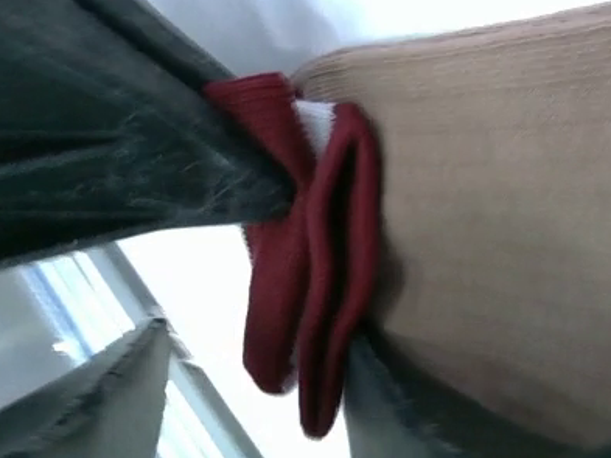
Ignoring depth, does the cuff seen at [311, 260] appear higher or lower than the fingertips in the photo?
higher

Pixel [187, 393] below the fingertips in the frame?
yes

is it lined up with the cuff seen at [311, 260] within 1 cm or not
no

